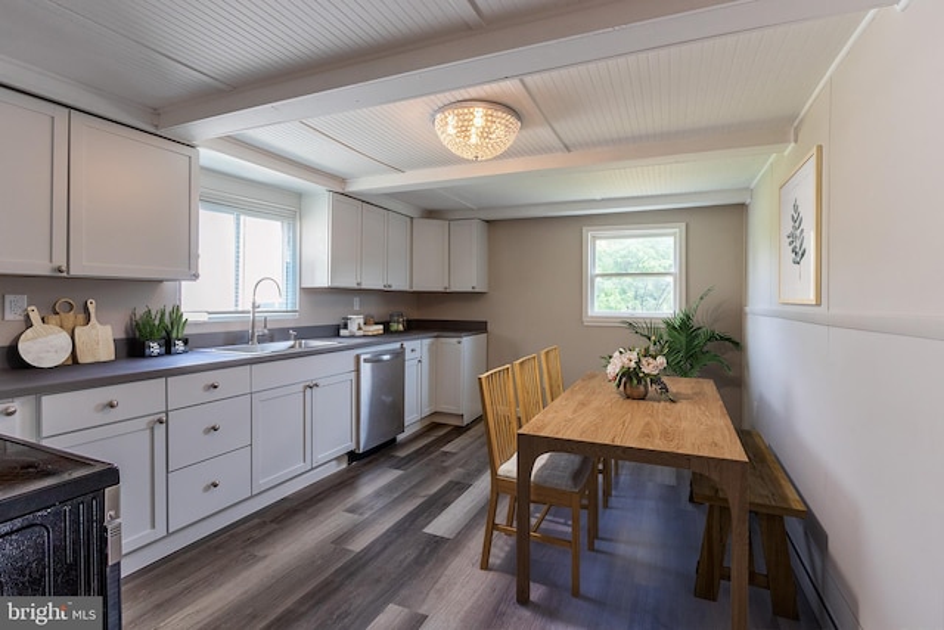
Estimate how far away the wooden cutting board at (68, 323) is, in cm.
225.8
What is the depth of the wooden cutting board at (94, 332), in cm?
231.2
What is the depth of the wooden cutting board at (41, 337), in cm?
212.0
